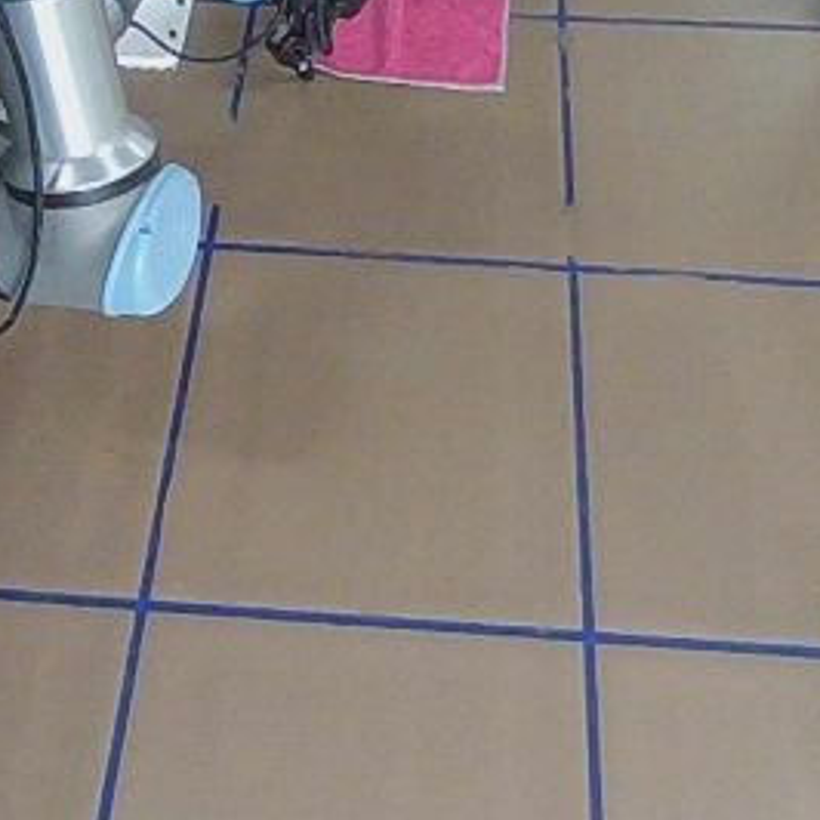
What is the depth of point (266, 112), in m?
1.367
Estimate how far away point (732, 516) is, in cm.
107.5
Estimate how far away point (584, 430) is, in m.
1.127
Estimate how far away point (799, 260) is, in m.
1.252
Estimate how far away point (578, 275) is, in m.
1.232
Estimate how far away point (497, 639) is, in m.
1.005
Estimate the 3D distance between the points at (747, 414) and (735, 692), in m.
0.279
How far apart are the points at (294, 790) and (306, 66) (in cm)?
79.0
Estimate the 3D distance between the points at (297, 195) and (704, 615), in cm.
61.6
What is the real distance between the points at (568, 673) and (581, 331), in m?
0.357
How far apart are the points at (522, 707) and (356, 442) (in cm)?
29.1
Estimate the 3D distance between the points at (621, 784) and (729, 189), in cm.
67.1
